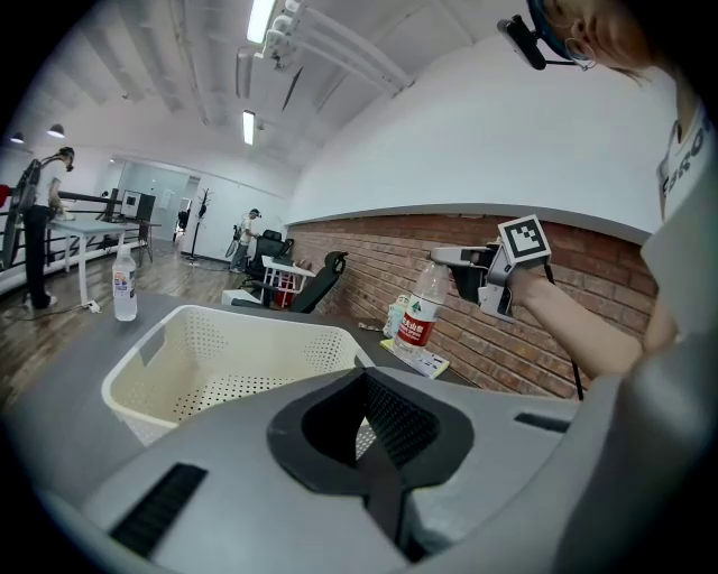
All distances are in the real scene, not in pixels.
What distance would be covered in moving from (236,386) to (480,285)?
0.524 meters

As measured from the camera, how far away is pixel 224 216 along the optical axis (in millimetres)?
3472

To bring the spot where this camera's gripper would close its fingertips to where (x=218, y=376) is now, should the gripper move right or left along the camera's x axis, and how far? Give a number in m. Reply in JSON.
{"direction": "left", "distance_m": 0.315}

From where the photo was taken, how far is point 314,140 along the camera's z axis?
272.3 cm

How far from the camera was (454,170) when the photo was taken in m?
0.632

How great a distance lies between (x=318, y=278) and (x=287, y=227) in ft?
12.164

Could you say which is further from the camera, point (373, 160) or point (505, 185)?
point (373, 160)

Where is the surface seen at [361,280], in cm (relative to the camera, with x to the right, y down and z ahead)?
(0.9, -3.2, 127.8)

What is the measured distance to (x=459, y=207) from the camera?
64.7cm

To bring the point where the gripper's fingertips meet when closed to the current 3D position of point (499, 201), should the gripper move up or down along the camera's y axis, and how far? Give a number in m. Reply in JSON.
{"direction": "up", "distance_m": 0.357}

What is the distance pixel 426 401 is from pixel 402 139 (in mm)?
1423

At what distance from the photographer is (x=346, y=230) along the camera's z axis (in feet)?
5.323

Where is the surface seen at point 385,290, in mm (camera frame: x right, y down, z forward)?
(157, 37, 1065)

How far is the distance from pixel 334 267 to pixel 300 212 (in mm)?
2266

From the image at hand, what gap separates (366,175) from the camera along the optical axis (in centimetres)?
124.5

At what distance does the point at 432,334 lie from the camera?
761mm

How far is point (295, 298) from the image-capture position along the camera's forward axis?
1.445 m

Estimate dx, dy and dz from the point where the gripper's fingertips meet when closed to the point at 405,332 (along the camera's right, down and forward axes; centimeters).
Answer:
(8.1, 4.0, 21.2)

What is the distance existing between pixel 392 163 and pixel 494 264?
112.7 centimetres

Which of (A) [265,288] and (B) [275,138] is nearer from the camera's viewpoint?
(A) [265,288]

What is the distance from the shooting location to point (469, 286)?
29.2 cm

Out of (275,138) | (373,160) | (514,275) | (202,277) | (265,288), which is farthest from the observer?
(275,138)

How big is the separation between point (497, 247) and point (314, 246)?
7.446 ft

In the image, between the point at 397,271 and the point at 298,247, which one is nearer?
the point at 397,271

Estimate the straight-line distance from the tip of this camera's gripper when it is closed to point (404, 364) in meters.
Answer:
0.574

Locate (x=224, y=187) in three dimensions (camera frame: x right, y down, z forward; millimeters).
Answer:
(-3403, -2451, 3246)

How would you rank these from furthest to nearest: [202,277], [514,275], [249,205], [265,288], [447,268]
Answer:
[249,205], [202,277], [265,288], [447,268], [514,275]
